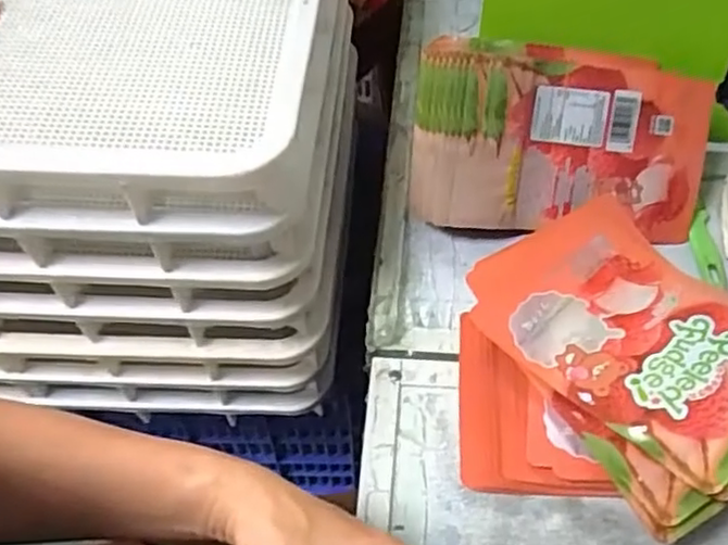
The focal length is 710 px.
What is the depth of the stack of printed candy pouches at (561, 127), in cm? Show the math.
Opposite edges: (412, 127), (706, 156)
True size ~ 28.0 cm
Size in the image = sqrt((706 - 412)**2 + (156 - 127)**2) = 295 px
Distance from the camera = focal length * true size / size in the image = 710 * 28.0 / 295 = 67.4 cm
